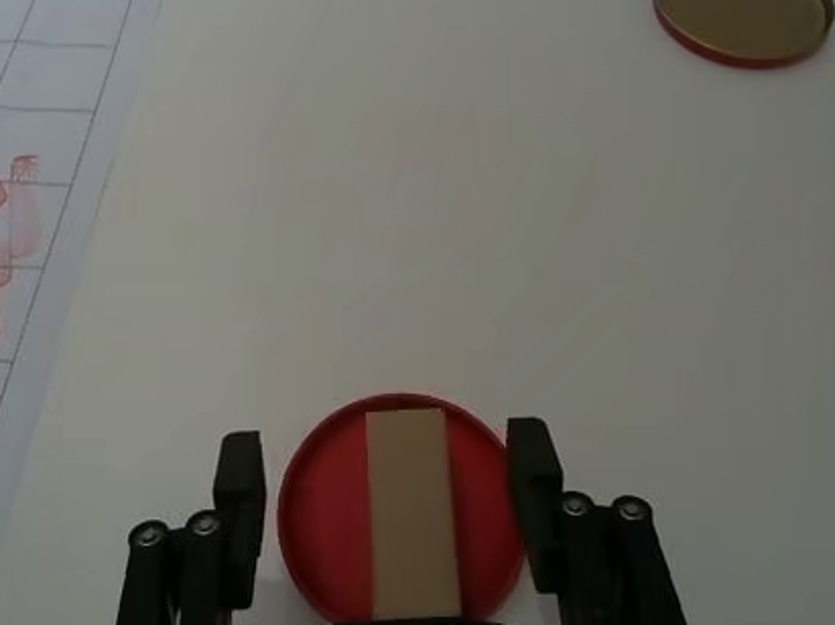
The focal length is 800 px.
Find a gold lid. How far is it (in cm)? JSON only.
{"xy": [746, 5], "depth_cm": 29.7}
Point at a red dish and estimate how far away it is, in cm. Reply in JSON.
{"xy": [328, 524], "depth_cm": 20.3}
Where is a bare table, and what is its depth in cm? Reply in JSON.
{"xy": [488, 169], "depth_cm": 26.9}
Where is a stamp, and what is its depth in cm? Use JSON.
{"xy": [411, 516], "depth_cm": 19.1}
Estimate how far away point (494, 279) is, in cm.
24.8
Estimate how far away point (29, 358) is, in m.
0.238
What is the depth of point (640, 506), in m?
0.153
